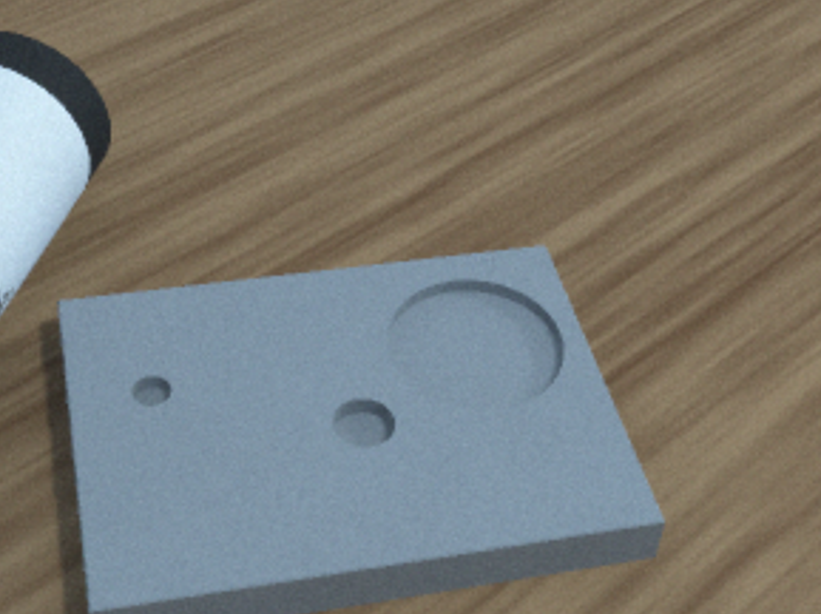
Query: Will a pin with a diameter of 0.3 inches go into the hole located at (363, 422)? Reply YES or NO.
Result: YES
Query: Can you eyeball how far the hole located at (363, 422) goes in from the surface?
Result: Approximately 0.2 inches
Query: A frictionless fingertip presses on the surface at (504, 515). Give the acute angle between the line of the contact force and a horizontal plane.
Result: Approximately 90°
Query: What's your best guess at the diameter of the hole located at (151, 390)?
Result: Approximately 0.4 inches
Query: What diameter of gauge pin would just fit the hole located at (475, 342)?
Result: Approximately 1.8 inches
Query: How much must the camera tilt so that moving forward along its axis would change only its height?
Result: Approximately 45°
